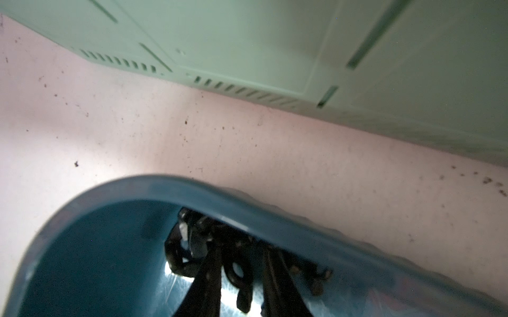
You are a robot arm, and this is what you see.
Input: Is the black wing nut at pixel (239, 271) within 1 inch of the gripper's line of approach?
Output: yes
